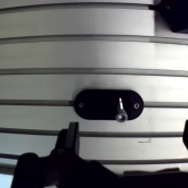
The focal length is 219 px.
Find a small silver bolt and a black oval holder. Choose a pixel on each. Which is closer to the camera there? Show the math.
Small silver bolt: pixel (120, 109), depth ≈ 28.9 cm
Black oval holder: pixel (93, 104), depth ≈ 32.1 cm
Comparison: 28.9 < 32.1
Answer: small silver bolt
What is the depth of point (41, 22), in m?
0.309
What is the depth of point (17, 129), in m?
0.354
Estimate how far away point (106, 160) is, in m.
0.361
